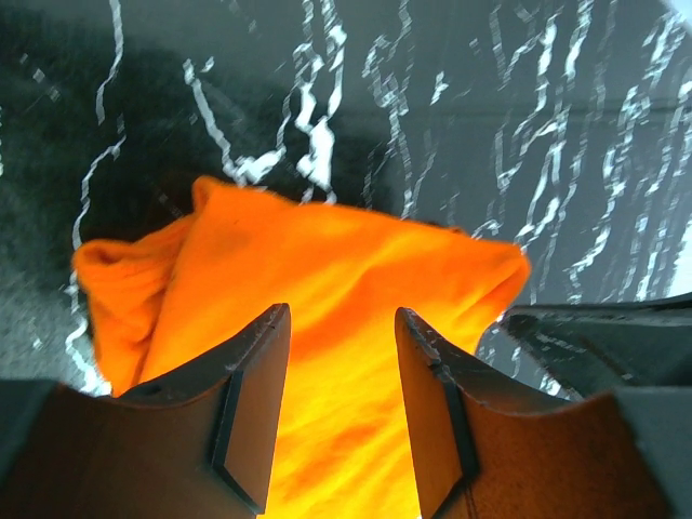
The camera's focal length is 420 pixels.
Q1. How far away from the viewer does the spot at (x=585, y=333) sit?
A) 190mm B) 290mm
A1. A) 190mm

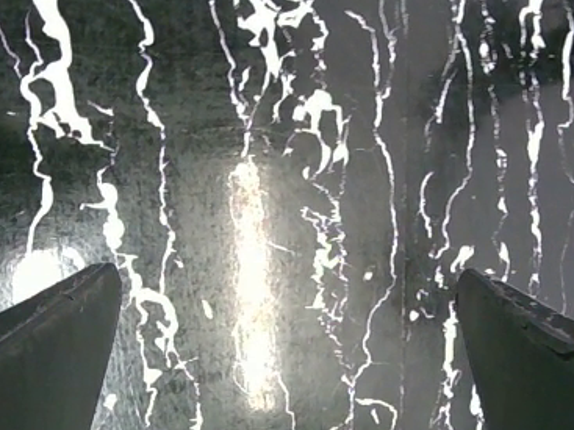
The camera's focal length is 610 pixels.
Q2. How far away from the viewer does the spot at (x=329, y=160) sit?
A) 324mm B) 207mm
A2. A) 324mm

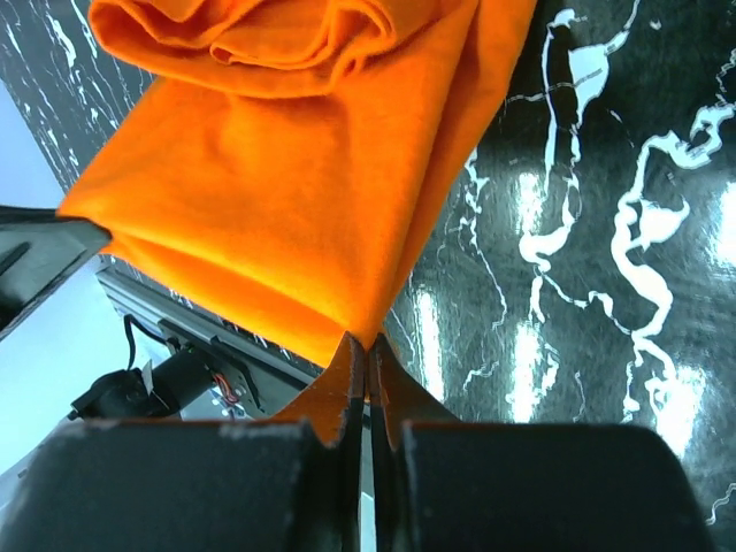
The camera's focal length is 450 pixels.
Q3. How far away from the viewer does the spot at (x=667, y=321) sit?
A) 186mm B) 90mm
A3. A) 186mm

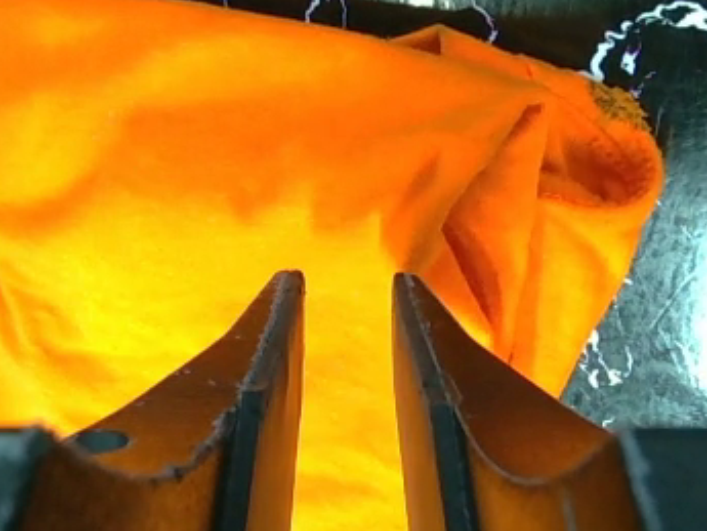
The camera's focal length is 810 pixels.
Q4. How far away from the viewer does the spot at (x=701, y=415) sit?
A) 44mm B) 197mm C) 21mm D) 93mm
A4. B) 197mm

